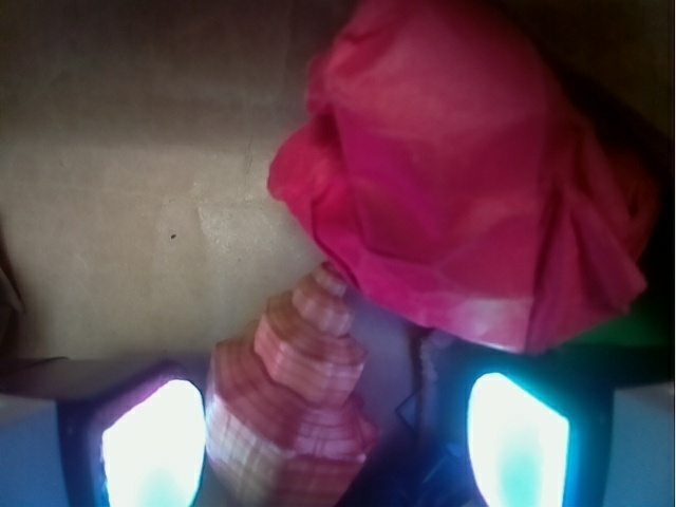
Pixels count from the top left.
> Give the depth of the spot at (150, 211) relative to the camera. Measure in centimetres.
That's 7.8 centimetres.
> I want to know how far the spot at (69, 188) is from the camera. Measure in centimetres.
Depth: 7.8 centimetres.
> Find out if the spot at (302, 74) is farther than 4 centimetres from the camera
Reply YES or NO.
YES
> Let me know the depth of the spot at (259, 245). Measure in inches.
The camera is 3.1 inches from the spot at (259, 245).
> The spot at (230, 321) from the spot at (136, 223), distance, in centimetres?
approx 3.1 centimetres
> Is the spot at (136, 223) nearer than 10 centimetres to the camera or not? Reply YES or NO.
YES
